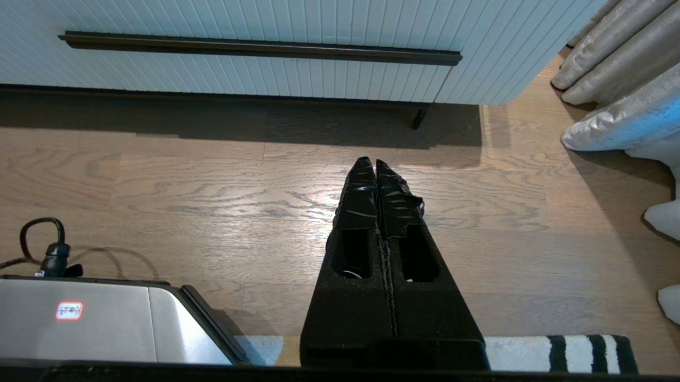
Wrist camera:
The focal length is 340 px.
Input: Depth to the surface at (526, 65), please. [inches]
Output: approximately 21.0 inches
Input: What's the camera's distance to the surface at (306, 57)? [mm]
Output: approximately 521 millimeters
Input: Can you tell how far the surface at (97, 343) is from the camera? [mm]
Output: approximately 431 millimeters
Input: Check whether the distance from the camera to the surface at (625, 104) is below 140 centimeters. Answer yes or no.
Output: yes
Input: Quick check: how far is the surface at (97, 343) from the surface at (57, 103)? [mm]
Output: approximately 625 millimeters
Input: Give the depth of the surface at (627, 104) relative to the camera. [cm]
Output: approximately 61.9 centimeters
